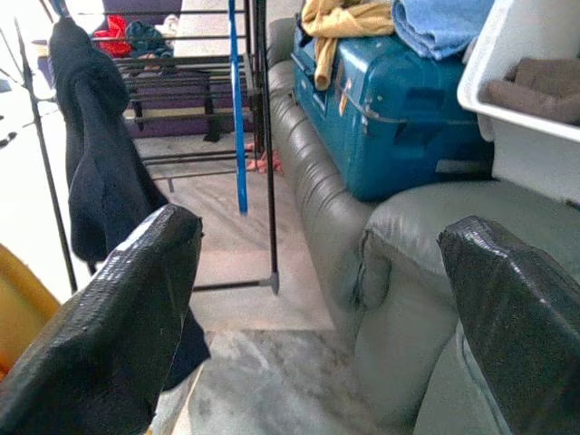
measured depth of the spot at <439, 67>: 0.556 metres.
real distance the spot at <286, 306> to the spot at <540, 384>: 0.995 metres.
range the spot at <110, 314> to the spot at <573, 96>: 0.545 metres.
